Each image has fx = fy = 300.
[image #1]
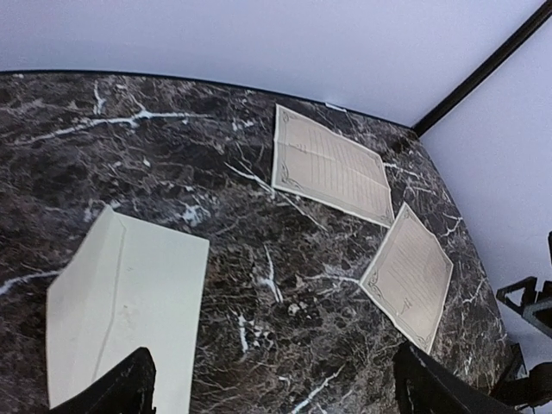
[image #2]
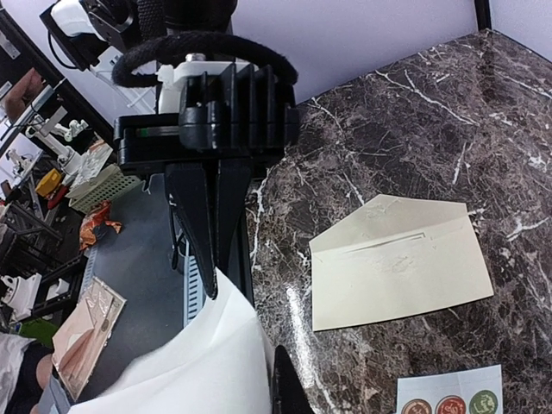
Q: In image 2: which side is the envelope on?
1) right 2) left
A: 1
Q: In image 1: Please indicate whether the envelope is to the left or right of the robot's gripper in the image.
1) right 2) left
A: 2
